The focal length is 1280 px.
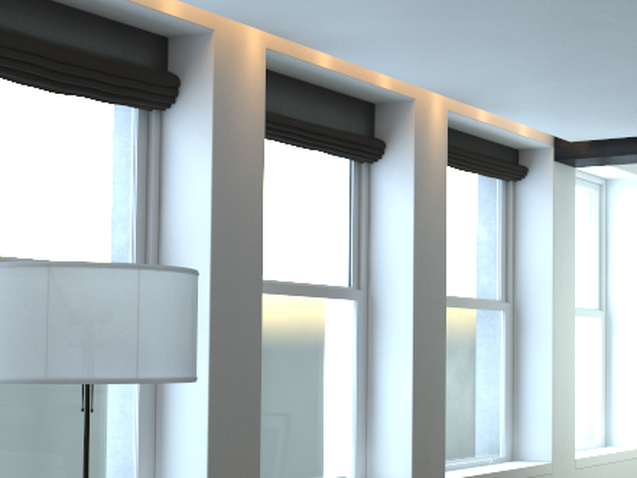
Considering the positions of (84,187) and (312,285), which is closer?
(84,187)

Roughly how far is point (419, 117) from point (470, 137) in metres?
1.19

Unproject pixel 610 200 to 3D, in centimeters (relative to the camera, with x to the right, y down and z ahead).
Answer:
(253, -34, 1095)

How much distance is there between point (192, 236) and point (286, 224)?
1122 millimetres

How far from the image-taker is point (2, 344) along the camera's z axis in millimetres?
4022

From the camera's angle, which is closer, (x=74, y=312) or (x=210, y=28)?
(x=74, y=312)

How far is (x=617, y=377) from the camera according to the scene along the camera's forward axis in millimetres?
10769

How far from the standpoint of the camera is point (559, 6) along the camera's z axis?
5.63 meters

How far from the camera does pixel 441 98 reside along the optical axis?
8033 mm

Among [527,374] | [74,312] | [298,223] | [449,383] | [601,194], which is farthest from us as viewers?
[601,194]

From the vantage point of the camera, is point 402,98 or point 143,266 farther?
point 402,98

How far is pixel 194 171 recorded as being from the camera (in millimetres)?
6292

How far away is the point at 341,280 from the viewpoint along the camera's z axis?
772 cm

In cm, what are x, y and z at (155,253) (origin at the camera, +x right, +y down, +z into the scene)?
(-78, 7, 637)

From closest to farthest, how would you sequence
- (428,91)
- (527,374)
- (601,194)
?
(428,91) < (527,374) < (601,194)

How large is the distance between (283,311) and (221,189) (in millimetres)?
1139

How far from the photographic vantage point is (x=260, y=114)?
258 inches

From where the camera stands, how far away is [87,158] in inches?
240

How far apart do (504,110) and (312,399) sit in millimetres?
2210

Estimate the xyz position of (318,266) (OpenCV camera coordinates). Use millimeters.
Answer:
(4, 161, 7529)

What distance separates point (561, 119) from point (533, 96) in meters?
0.77

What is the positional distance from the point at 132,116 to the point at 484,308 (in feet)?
11.8

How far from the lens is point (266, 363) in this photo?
7036 millimetres
